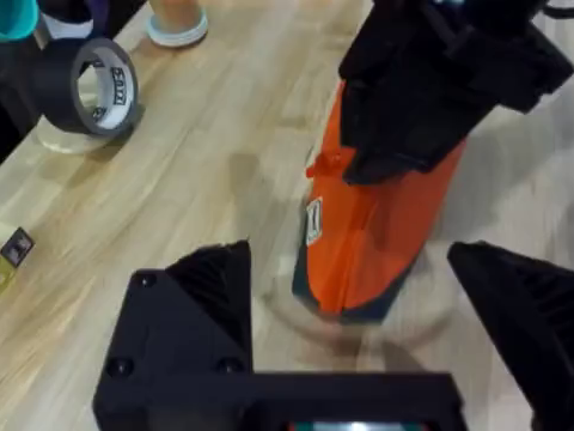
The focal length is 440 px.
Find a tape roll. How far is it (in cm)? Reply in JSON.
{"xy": [68, 54], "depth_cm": 39.5}
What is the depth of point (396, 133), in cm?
21.2
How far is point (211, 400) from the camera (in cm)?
9.2
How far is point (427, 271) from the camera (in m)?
0.364
